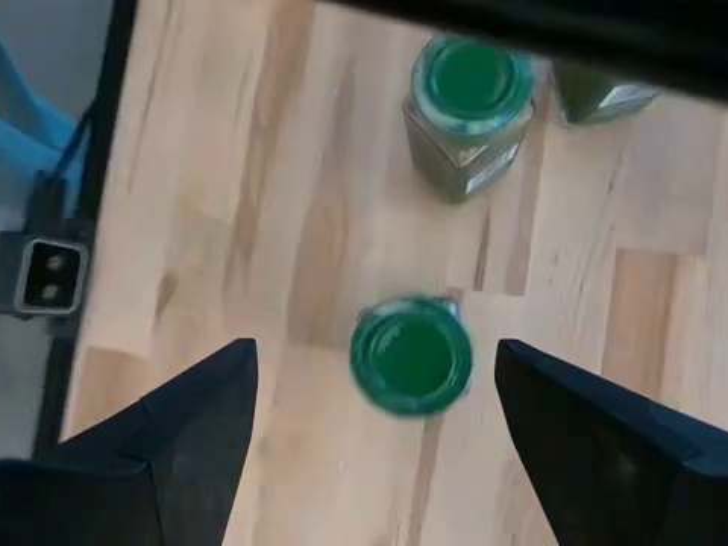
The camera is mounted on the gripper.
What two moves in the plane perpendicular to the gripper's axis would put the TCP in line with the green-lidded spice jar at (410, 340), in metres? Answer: 0.018 m to the right / 0.029 m down
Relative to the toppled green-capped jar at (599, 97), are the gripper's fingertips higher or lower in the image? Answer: lower
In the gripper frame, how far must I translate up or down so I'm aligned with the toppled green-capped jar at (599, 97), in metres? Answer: 0.053 m up
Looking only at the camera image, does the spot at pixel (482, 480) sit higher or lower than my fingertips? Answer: lower
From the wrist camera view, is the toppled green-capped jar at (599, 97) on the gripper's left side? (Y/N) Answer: N
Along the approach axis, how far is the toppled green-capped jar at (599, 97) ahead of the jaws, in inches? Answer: 6.0 in
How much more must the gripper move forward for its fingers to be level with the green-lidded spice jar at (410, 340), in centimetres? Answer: 6.2 cm
